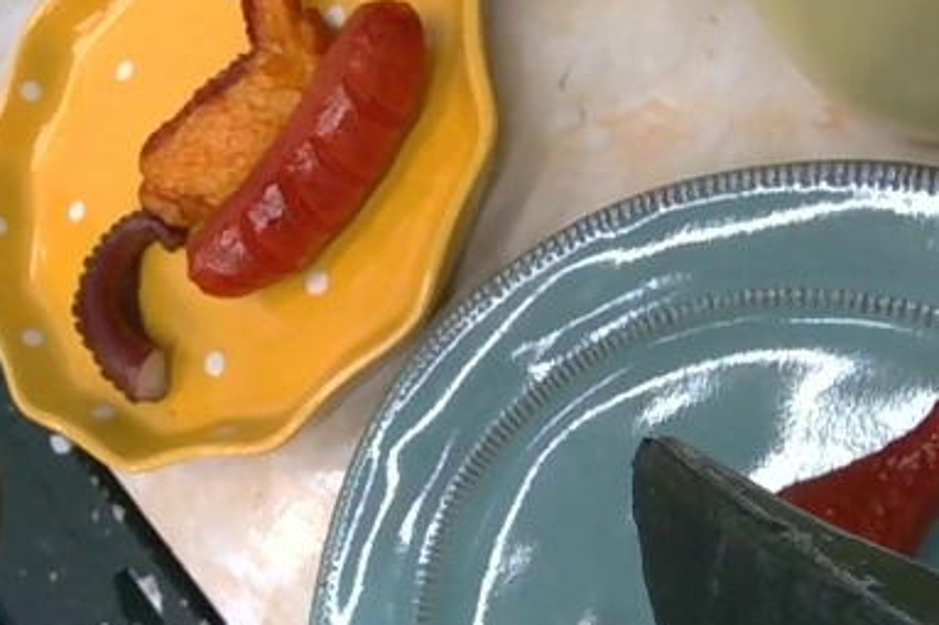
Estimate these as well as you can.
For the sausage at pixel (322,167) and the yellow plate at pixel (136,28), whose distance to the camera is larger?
The yellow plate, it's more distant.
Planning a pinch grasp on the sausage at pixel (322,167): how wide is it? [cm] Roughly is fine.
My estimate is 3 cm.
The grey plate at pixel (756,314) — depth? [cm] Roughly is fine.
23 cm.
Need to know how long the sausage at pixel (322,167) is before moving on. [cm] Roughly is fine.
My estimate is 9 cm.
